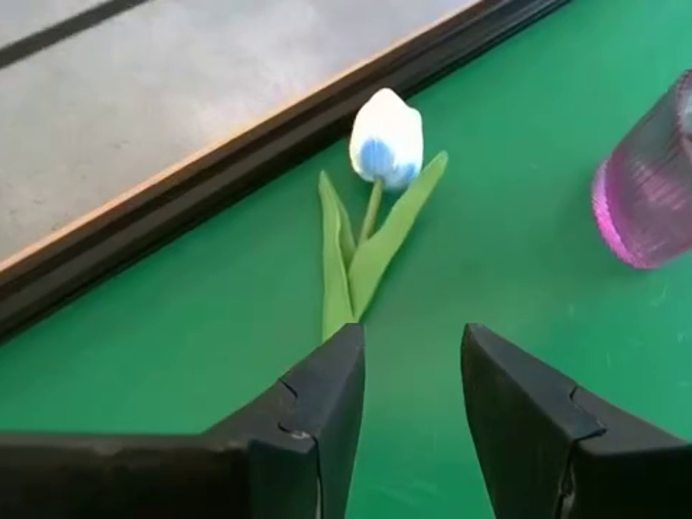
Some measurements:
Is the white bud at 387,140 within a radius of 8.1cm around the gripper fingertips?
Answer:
no
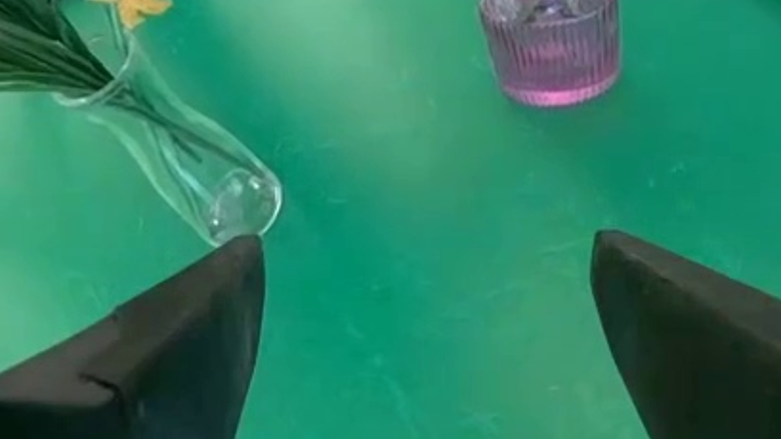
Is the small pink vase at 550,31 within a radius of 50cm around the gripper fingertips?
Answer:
yes
